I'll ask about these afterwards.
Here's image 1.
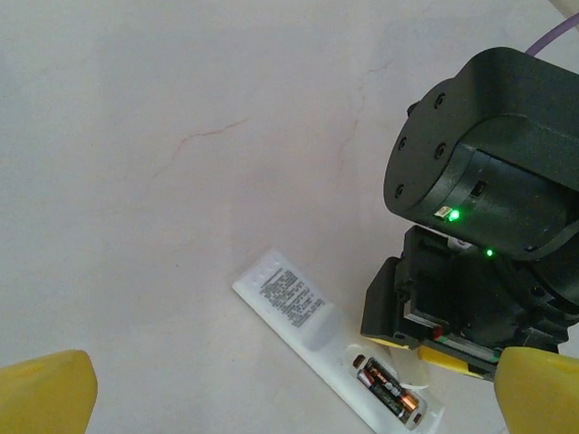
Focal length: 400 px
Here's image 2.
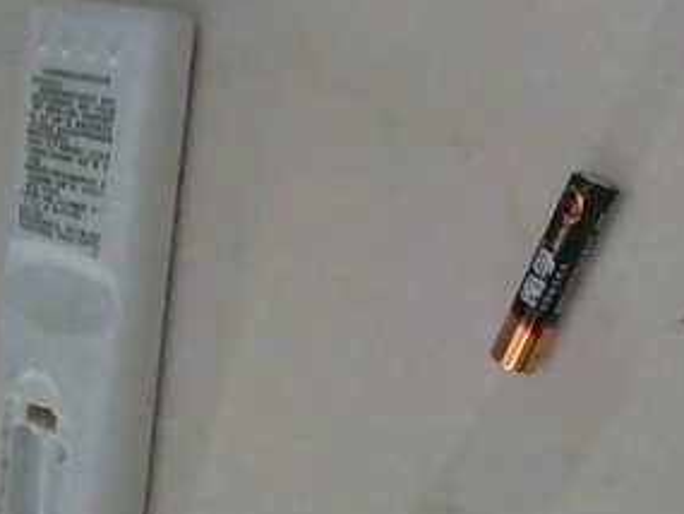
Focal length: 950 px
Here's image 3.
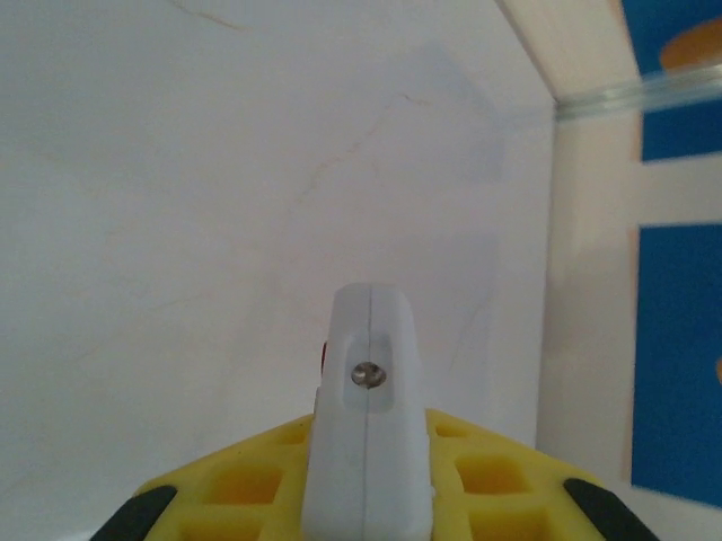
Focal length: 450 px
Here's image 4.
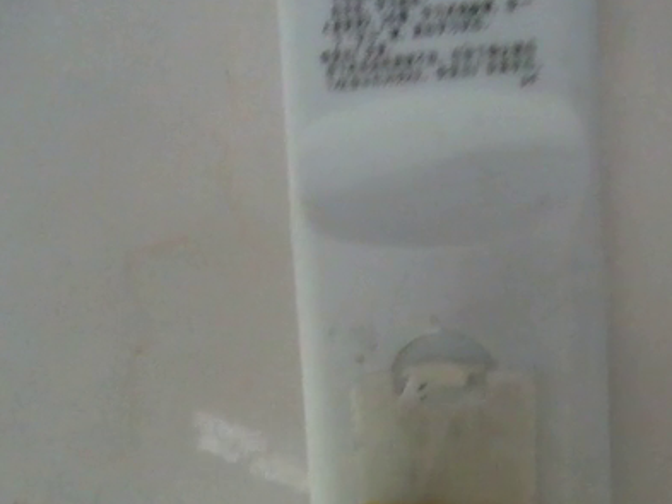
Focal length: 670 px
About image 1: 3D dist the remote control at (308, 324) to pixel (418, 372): 4 inches
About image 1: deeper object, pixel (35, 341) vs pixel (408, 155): pixel (35, 341)
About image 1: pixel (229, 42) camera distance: 18 inches
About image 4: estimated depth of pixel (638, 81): 4 inches
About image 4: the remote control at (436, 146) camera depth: 4 inches
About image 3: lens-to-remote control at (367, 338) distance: 3 inches
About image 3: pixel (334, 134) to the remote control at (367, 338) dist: 11 inches
